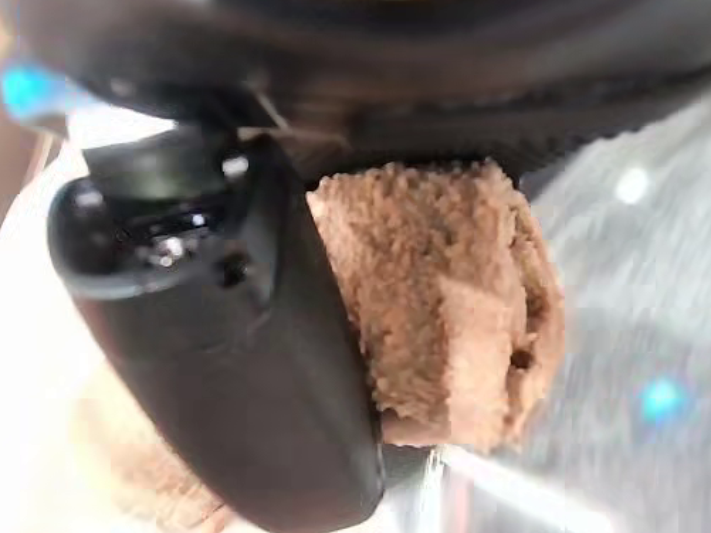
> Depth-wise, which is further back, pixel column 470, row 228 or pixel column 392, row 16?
pixel column 470, row 228
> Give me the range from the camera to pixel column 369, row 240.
roughly 0.073 meters
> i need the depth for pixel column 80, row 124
roughly 0.058 meters
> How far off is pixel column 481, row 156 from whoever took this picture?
roughly 0.076 meters
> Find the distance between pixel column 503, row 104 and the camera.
roughly 0.063 meters
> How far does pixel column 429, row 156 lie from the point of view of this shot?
roughly 0.073 meters
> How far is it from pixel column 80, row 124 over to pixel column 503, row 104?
roughly 0.056 meters
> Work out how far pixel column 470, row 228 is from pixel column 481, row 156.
roughly 0.013 meters
